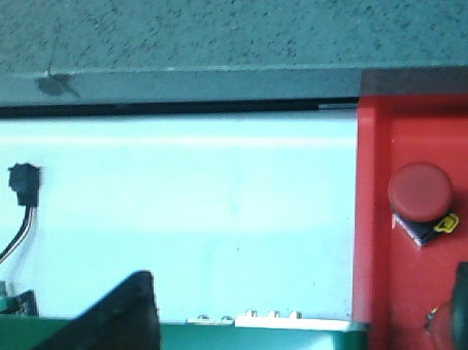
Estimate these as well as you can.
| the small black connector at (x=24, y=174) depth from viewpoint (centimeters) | 44 |
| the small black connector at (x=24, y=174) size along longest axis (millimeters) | 36 |
